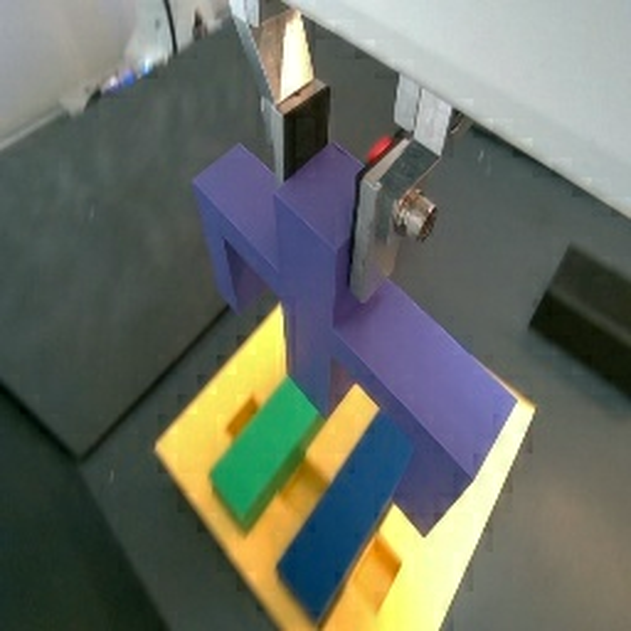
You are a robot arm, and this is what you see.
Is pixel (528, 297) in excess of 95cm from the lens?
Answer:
no
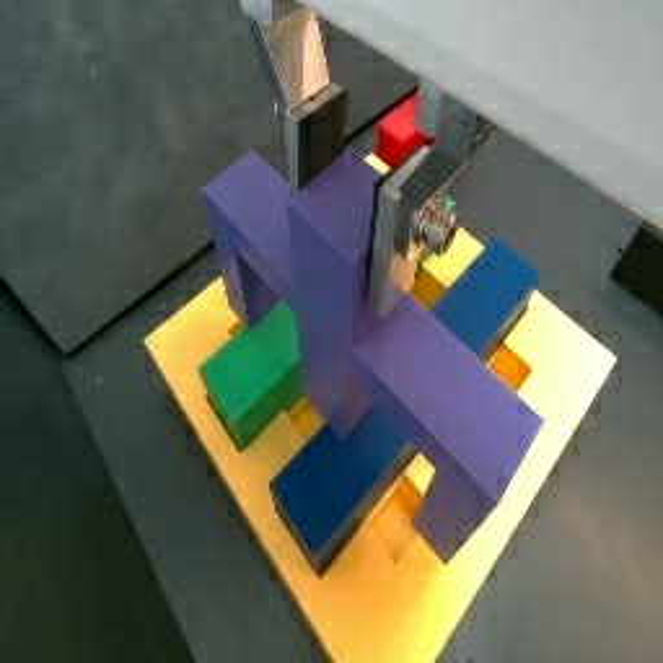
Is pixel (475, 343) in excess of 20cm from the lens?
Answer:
yes
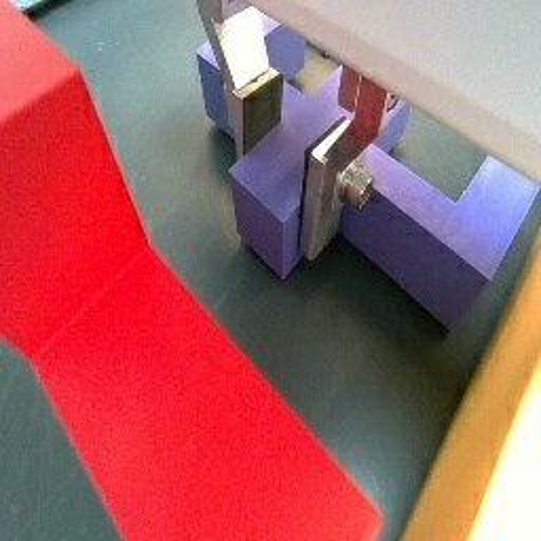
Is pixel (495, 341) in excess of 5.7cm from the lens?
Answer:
yes
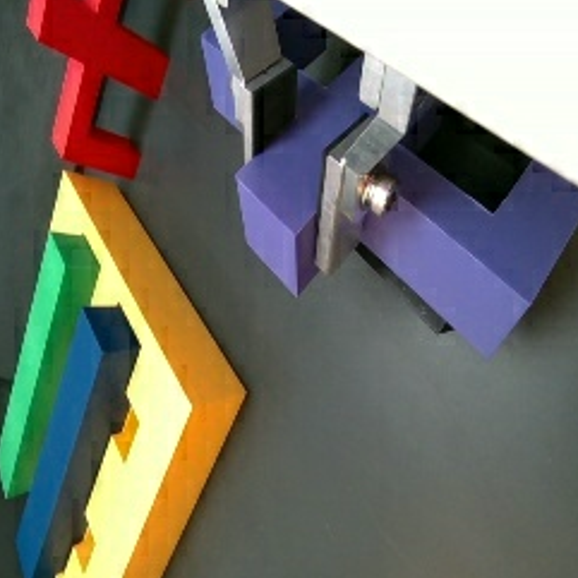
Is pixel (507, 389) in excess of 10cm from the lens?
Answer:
yes
